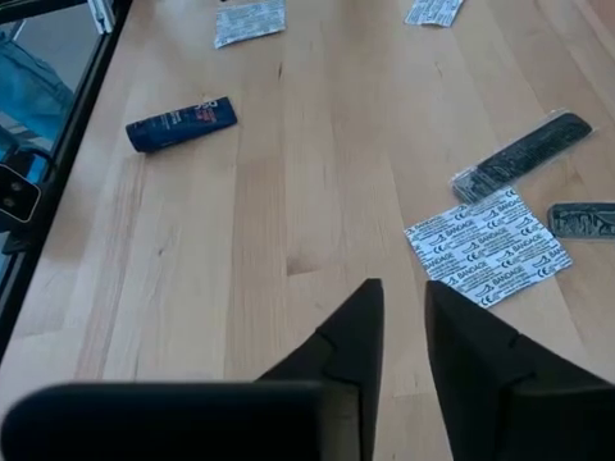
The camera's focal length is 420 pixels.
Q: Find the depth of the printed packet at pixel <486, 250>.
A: 0.299 meters
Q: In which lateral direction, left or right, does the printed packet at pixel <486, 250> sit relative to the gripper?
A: right
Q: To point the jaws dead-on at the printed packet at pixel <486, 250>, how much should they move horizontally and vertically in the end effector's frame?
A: 0.074 meters to the right, 0.064 meters down
